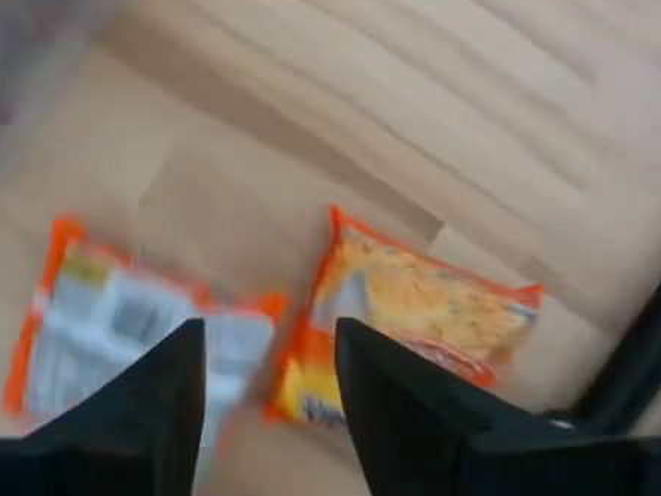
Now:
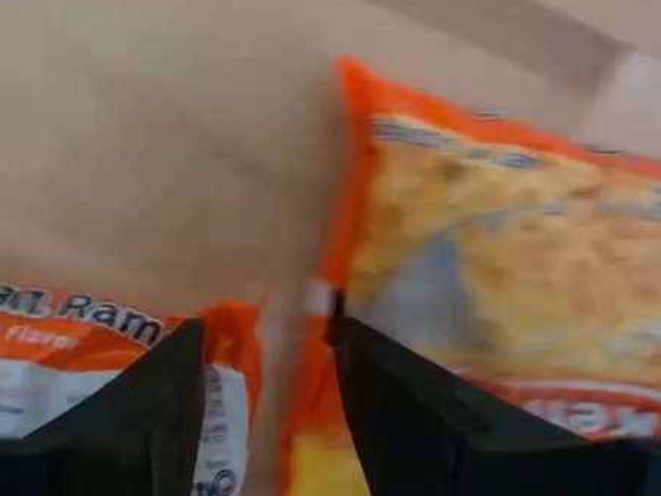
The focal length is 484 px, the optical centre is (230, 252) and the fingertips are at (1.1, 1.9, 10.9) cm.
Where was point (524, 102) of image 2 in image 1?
[403, 235]
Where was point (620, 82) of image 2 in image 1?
[439, 236]
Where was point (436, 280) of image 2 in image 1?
[356, 289]
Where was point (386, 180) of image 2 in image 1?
[343, 250]
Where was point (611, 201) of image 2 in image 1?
[419, 270]
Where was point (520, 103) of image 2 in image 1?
[401, 235]
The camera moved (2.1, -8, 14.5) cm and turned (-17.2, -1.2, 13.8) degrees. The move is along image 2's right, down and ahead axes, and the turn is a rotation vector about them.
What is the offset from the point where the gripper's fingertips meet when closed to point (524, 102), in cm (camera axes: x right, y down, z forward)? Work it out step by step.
In image 1: (403, 235)
Lens distortion: small
Without the rotation = (403, 235) rotated by (17.2, 1.2, -13.8) degrees = (399, 37)
Disparity in x = 399 - 524 = -125 px
Pixels from centre = 399 - 230 = 169 px
Depth = (focal length * move right - pixels from centre * move ahead) / disparity = (484 * 2.1 - 169 * 14.5) / (-125) = (1016.4 - 2450.5) / (-125) = -1434.1 / (-125) = 11.5 cm
Right of the camera = (x - centre x) * depth / focal length = (524 - 230) * 11.5 / 484 = 7.0 cm
Down from the camera = (y - centre y) * depth / focal length = (102 - 252) * 11.5 / 484 = -3.6 cm
Offset = (right, down, depth) - fingertips = (7.0, -3.6, 11.5) - (1.1, 1.9, 10.9) = (5.9, -5.5, 0.6) cm
Between the fingers? no
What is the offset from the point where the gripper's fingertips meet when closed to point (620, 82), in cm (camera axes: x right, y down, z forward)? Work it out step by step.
In image 1: (439, 236)
Lens distortion: small
Without the rotation = (439, 236) rotated by (17.2, 1.2, -13.8) degrees = (438, 28)
Disparity in x = 438 - 620 = -182 px
Pixels from centre = 438 - 230 = 208 px
Depth = (focal length * move right - pixels from centre * move ahead) / disparity = (484 * 2.1 - 208 * 14.5) / (-182) = (1016.4 - 3016) / (-182) = -1999.6 / (-182) = 11.0 cm
Right of the camera = (x - centre x) * depth / focal length = (620 - 230) * 11.0 / 484 = 8.9 cm
Down from the camera = (y - centre y) * depth / focal length = (82 - 252) * 11.0 / 484 = -3.9 cm
Offset = (right, down, depth) - fingertips = (8.9, -3.9, 11.0) - (1.1, 1.9, 10.9) = (7.8, -5.8, 0.1) cm
Between the fingers? no
